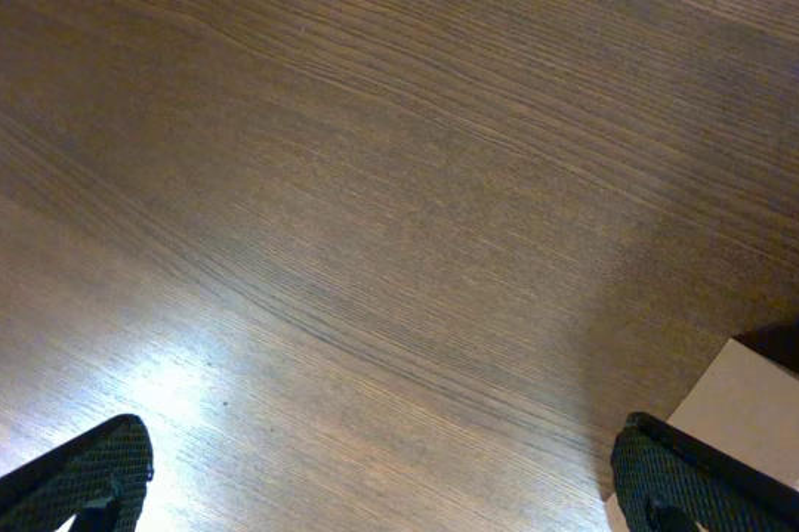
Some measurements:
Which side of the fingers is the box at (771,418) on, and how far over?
0.173 meters right to line up with the box at (771,418).

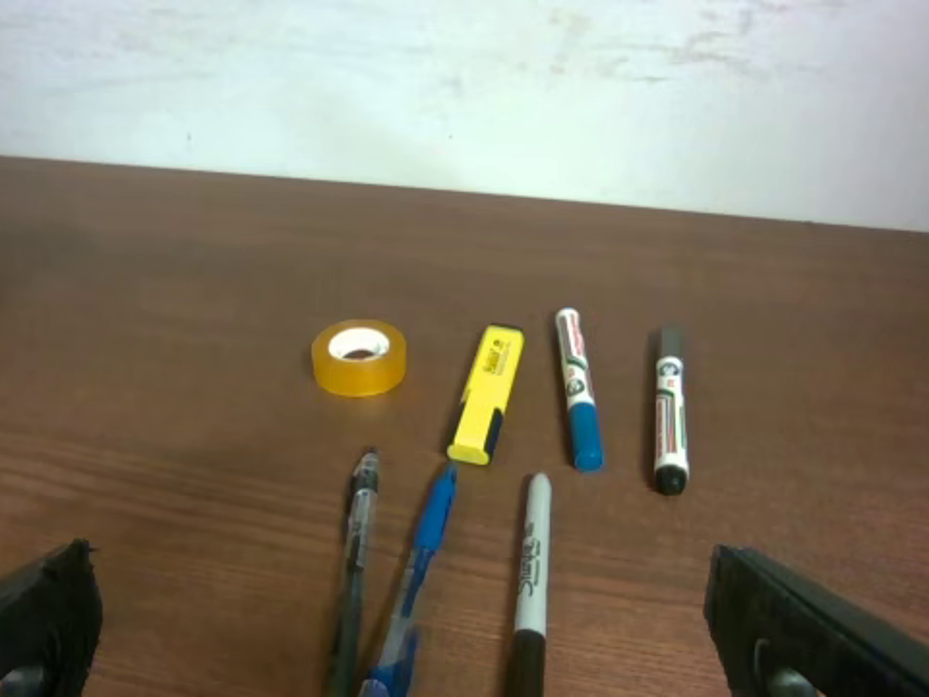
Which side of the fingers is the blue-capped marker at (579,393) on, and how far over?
0.093 meters right to line up with the blue-capped marker at (579,393).

